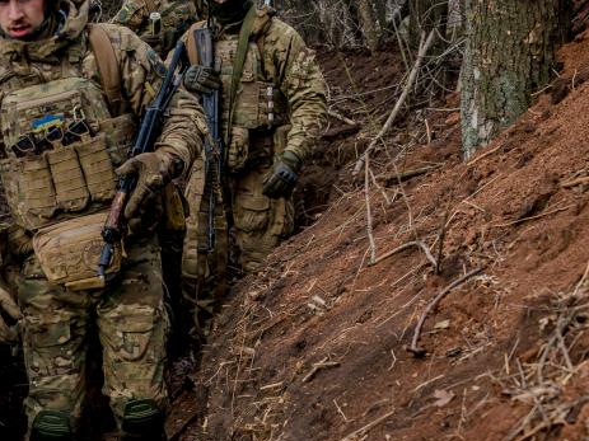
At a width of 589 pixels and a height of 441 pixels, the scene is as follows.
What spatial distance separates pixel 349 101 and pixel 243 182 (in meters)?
2.52

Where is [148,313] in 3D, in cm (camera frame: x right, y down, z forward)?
(-63, 40, 372)

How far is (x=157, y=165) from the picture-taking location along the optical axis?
3.56 m

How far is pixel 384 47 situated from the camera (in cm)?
938

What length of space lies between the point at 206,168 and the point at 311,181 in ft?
6.16

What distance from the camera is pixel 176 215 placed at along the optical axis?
3.89 meters

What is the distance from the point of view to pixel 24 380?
5.24 m

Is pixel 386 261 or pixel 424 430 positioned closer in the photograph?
pixel 424 430

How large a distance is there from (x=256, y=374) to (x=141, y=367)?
0.69 meters

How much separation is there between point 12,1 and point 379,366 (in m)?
2.04

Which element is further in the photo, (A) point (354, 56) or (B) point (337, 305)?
(A) point (354, 56)

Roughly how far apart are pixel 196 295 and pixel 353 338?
262 centimetres

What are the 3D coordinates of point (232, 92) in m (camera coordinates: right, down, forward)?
(-0.43, -0.86, 5.91)

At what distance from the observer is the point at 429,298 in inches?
134

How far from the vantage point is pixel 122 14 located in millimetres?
7290

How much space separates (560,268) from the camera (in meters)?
2.96

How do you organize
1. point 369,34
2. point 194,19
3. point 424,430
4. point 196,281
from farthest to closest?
point 369,34 → point 194,19 → point 196,281 → point 424,430

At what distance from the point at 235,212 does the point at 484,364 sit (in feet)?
12.1

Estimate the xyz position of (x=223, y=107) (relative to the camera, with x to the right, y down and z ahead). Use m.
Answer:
(-0.49, -0.76, 5.94)

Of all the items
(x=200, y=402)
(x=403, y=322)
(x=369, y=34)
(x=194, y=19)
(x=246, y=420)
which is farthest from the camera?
(x=369, y=34)

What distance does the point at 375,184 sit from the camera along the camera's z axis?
5210mm

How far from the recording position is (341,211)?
5.62m

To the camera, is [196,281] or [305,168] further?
[305,168]
